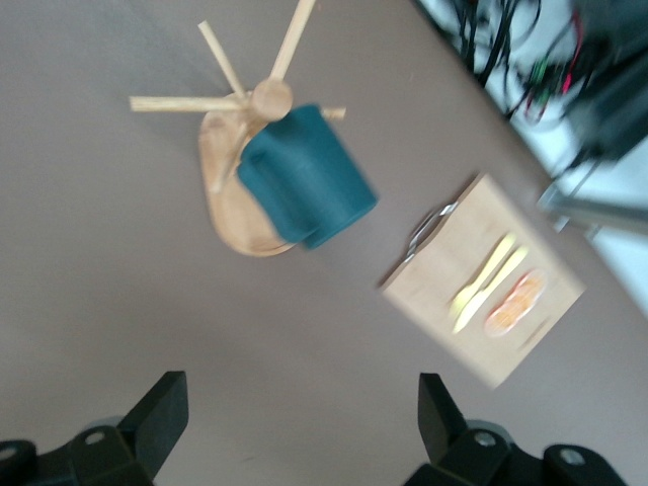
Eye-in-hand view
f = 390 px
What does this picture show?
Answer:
A view down onto a grey surface with a teal mug on a wooden stand with pegs, a wooden board holding gold-coloured cutlery and a pinkish-orange item, dark gripper fingers at the bottom, and cables in the top right corner.
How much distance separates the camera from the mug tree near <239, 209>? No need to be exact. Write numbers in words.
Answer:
twenty-one inches
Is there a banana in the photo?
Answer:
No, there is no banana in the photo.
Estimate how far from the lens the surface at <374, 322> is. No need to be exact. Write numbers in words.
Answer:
twenty-five inches
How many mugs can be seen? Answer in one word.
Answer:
One
